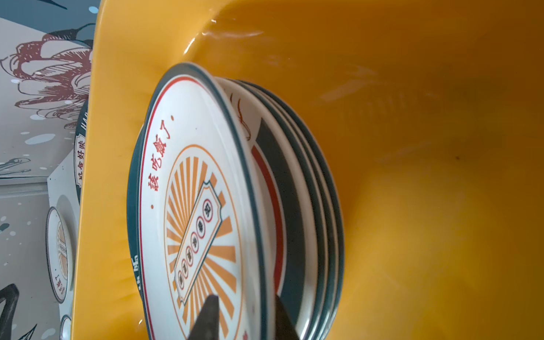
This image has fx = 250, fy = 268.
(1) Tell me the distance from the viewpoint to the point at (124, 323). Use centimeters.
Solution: 25.0 cm.
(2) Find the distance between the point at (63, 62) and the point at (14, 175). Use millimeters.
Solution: 480 mm.
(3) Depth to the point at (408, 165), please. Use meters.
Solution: 0.120 m.
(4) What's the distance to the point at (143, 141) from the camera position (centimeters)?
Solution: 18.3 cm.
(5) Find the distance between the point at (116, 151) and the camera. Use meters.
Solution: 0.191 m.
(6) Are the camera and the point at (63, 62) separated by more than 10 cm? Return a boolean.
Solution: True
